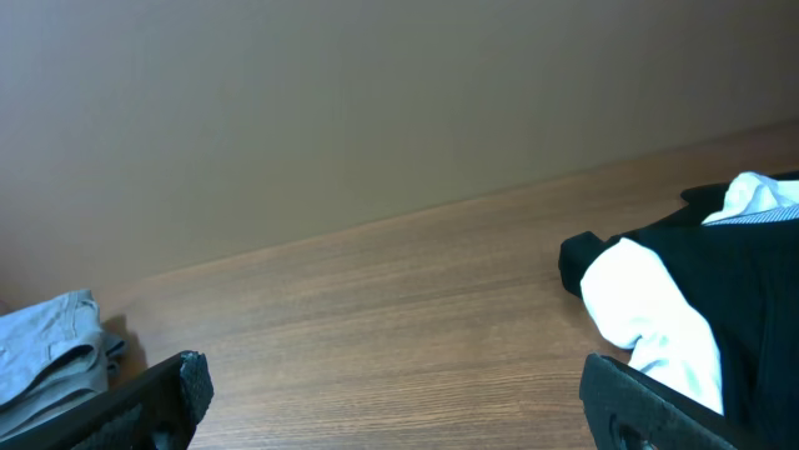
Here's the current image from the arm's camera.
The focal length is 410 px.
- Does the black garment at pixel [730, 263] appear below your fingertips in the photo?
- no
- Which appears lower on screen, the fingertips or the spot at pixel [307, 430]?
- the spot at pixel [307, 430]
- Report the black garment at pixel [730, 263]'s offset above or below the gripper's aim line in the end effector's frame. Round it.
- 0.09m down
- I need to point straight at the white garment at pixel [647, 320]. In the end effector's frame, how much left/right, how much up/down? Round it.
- 0.18m to the right and 0.11m down
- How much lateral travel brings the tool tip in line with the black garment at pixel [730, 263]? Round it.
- 0.27m to the right
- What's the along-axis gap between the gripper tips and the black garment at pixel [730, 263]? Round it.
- approx. 0.21m
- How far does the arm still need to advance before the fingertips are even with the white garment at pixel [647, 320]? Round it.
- approx. 0.16m
